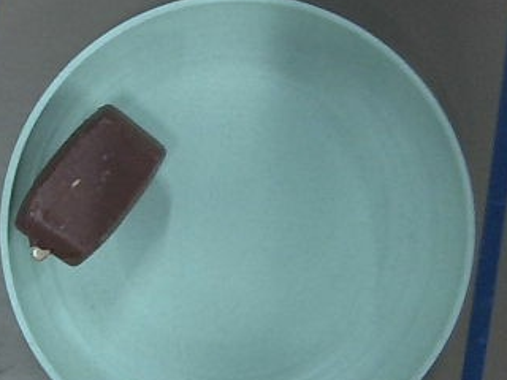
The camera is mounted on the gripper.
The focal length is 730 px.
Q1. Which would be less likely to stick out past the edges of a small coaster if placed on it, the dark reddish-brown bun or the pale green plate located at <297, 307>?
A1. the dark reddish-brown bun

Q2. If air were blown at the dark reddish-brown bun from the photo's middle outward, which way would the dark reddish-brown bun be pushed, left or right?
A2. left

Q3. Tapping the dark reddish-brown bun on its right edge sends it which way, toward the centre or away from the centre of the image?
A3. away from the centre

